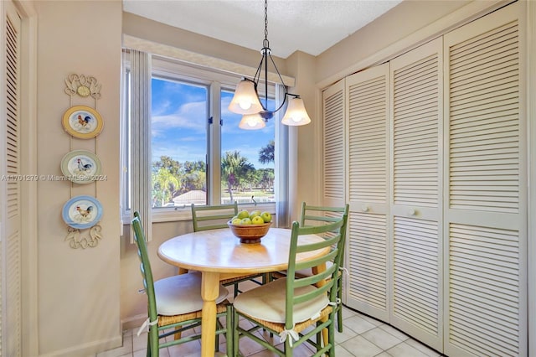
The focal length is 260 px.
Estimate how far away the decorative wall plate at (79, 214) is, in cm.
173.0
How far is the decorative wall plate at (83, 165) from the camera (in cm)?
173.9
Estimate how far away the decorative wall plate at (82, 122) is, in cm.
174.7
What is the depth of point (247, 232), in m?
1.67
